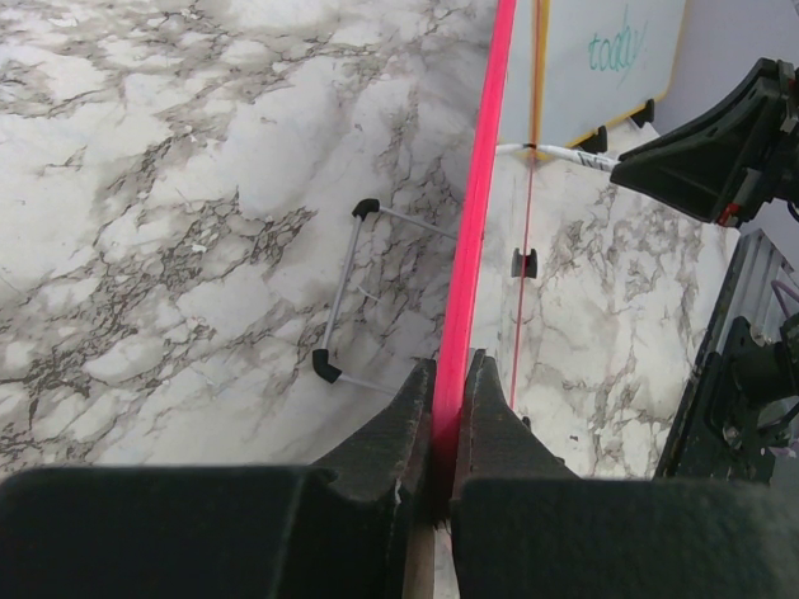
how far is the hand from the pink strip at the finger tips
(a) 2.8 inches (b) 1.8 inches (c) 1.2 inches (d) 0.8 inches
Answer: b
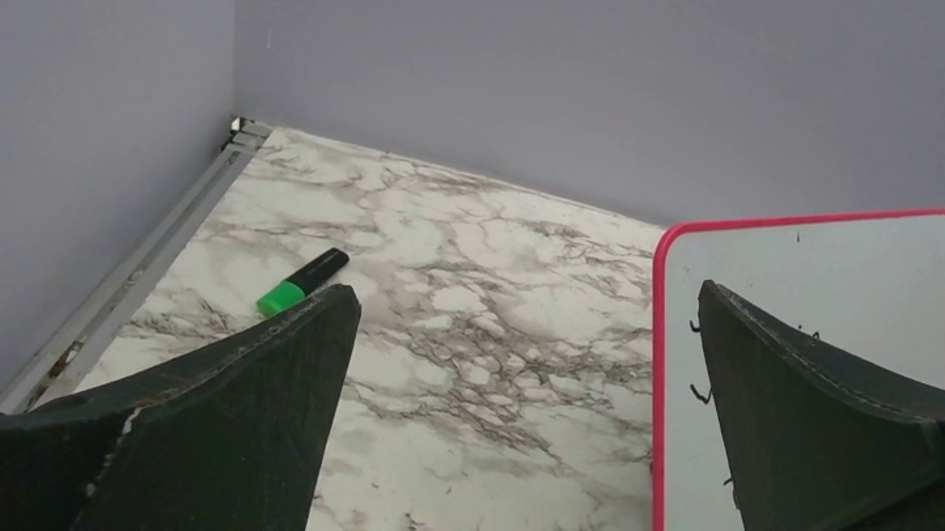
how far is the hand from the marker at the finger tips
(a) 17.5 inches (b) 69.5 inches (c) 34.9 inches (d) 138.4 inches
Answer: a
